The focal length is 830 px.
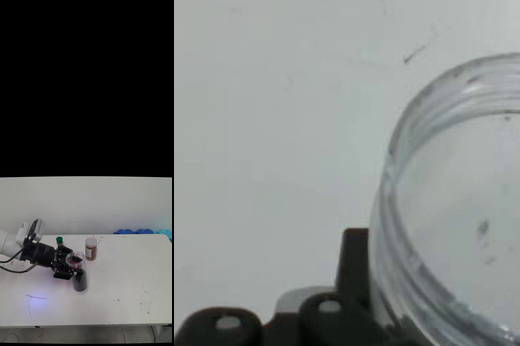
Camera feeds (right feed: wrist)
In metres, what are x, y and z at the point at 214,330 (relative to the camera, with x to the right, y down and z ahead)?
(-0.022, 0.026, 0.139)

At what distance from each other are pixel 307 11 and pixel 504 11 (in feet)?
0.444

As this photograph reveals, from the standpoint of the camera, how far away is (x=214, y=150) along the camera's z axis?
0.486 metres

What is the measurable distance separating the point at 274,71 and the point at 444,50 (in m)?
0.112

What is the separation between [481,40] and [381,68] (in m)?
0.074

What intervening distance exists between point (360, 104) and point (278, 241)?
114 mm

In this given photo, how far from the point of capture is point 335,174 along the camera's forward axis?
474 millimetres

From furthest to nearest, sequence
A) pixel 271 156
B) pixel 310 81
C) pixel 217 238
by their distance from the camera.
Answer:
pixel 310 81 > pixel 271 156 > pixel 217 238

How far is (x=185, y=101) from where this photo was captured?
0.512 meters

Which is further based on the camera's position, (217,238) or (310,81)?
(310,81)

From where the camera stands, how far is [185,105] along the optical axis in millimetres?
510

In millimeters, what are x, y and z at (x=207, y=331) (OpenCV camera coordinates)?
(-23, 26, 139)

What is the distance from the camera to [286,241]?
443 mm

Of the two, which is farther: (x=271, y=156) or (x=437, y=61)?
(x=437, y=61)

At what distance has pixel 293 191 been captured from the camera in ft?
1.530

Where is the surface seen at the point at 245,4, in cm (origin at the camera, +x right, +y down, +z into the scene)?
(-7.0, -11.6, 57.7)

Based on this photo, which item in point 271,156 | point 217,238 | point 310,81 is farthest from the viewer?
point 310,81

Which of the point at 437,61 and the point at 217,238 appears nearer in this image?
the point at 217,238

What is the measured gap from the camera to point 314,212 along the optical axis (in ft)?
1.499

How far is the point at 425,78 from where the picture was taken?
0.531 metres

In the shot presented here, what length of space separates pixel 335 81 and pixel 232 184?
0.104 m

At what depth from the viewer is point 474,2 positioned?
1.913ft

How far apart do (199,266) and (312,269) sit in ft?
0.191
